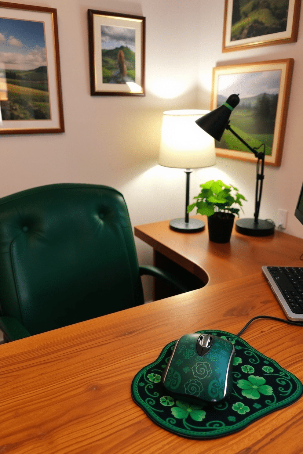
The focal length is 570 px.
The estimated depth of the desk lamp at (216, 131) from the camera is 1.89 m.
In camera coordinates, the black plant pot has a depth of 1.92 m.
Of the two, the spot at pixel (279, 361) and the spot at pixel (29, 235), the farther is the spot at pixel (29, 235).
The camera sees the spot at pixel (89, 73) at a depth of 2.15 m.
